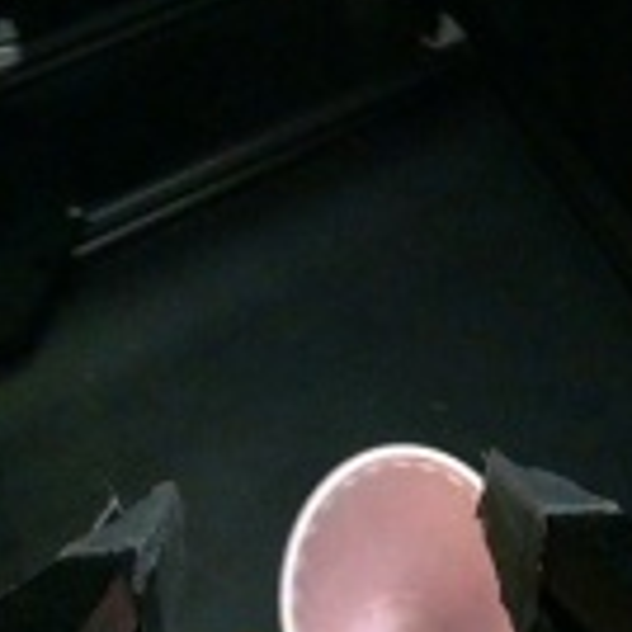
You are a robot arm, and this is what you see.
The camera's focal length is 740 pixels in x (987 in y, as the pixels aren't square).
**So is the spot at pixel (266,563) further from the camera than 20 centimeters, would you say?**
Yes.

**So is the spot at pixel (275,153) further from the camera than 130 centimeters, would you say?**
No.

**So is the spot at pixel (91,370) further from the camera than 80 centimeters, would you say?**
No.

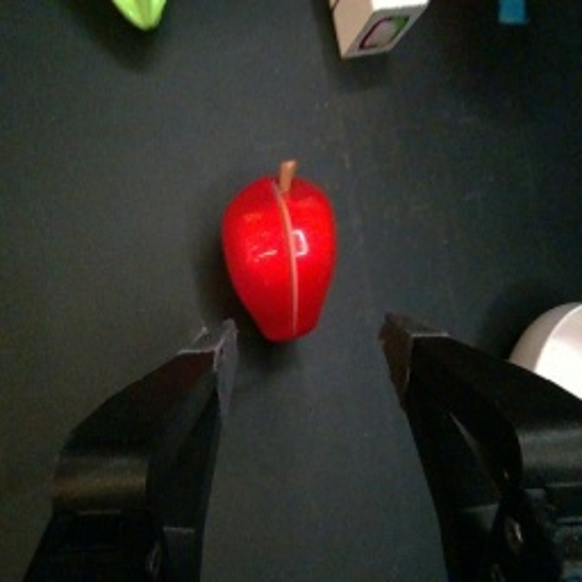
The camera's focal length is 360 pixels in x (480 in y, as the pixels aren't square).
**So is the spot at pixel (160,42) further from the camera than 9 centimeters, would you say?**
Yes.

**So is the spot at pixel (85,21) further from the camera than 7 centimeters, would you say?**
Yes.

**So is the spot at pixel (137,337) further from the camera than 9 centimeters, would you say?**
Yes.

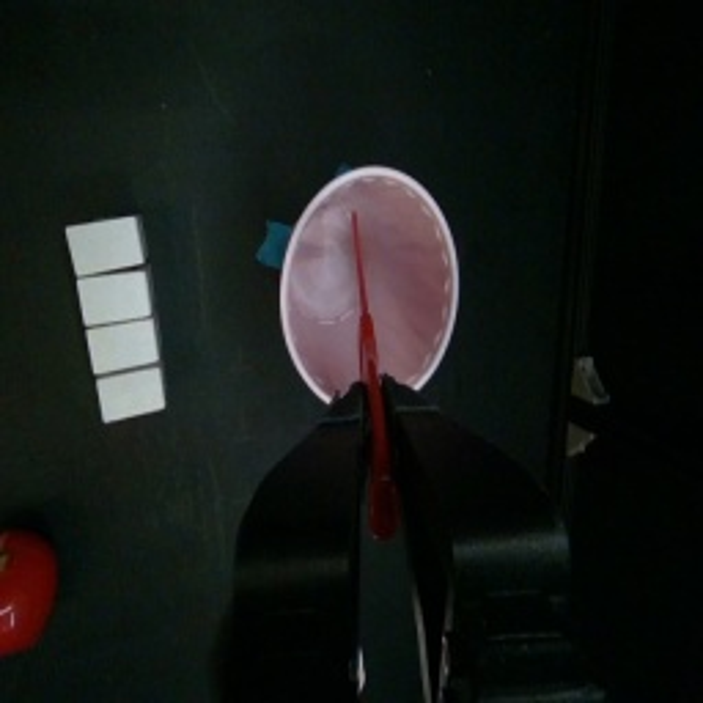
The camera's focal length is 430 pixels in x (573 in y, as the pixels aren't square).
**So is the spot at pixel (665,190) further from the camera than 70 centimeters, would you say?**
No.

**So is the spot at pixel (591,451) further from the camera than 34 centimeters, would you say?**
Yes.

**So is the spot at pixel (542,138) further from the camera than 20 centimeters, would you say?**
Yes.

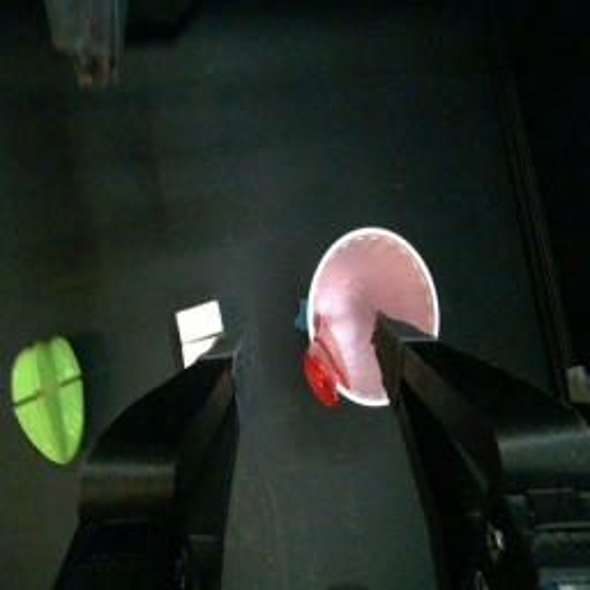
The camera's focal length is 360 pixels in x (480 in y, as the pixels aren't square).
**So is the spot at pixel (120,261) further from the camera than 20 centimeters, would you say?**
Yes.

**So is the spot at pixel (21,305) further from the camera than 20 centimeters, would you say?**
Yes.

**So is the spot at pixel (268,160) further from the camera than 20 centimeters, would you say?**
Yes.

